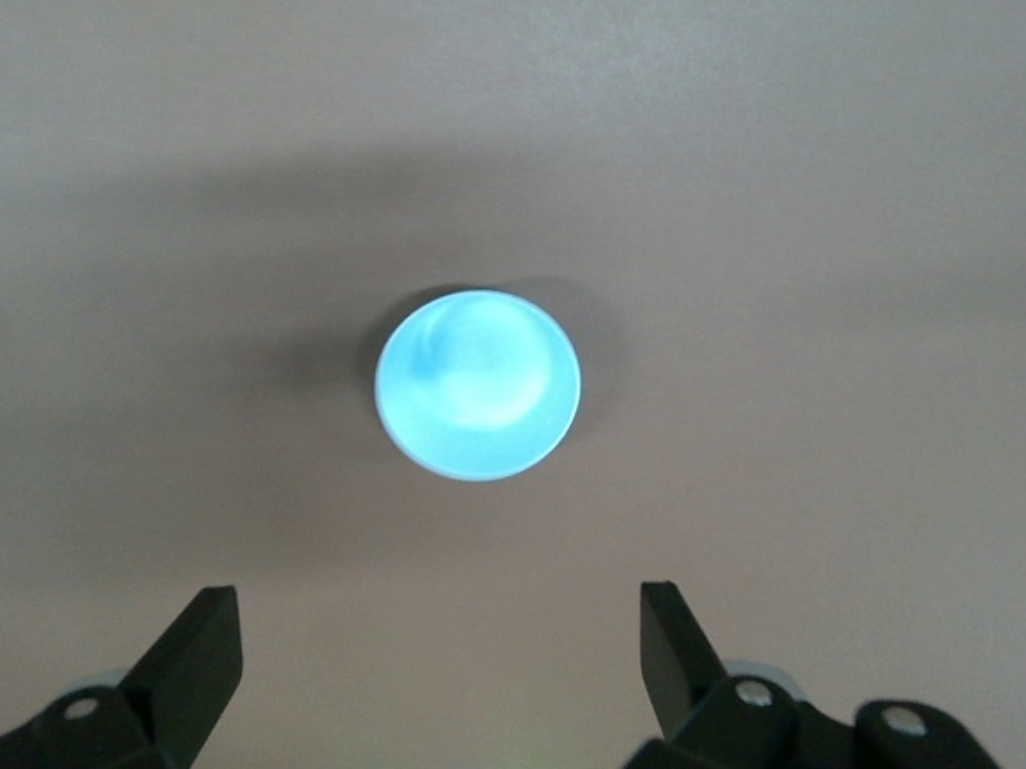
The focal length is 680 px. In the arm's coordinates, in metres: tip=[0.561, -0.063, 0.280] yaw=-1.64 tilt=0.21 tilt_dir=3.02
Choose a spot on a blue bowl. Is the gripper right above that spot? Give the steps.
Blue bowl: at (478, 371)
Spot straight below the gripper: (467, 302)
Error right in the picture ≈ 0.006 m
Error up in the picture ≈ -0.047 m
Picture right, in the arm's axes = (cos(yaw), sin(yaw)) = (cos(-1.64), sin(-1.64)) = (-0.069, -0.998)
Picture up, in the arm's axes = (-sin(yaw), cos(yaw)) = (0.998, -0.069)
Move = error right × picture right + error up × picture up = 0.006 × (-0.069, -0.998) + (-0.047) × (0.998, -0.069) = (-0.047, -0.003) m
New position = tip + move = (0.561, -0.063) + (-0.047, -0.003) = (0.514, -0.066) m
Distance to move = √((-0.047)² + (-0.003)²) = 0.047 m
Lined up (within 0.02 m)? 0.047 ≥ 0.02, so no
